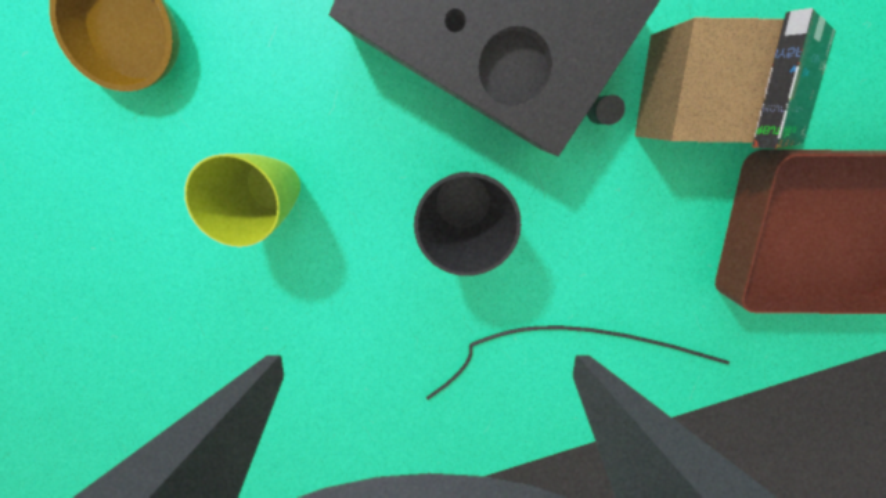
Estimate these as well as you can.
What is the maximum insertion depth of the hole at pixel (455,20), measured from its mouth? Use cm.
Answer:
About 1.4 cm
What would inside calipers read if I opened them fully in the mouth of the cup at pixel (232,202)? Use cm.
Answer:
About 6.2 cm
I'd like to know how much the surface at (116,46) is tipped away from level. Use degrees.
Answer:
About 0°
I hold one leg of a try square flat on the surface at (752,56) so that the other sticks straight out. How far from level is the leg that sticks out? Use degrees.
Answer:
About 90°
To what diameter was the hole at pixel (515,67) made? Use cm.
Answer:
About 4.8 cm
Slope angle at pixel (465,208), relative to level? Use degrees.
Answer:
About 0°
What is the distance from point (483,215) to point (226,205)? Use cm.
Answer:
About 20.9 cm
